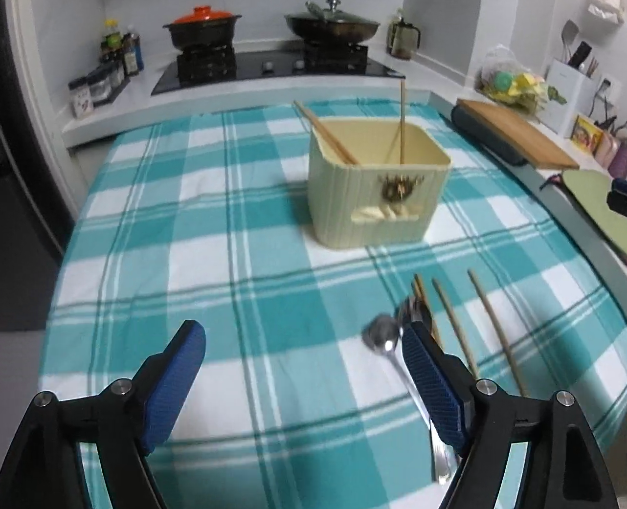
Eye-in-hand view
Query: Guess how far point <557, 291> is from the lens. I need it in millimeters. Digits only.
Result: 349
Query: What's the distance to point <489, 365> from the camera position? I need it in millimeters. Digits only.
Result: 280
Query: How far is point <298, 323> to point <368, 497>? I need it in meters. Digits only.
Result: 0.191
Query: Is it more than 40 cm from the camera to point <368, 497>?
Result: no
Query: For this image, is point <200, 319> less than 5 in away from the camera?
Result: no
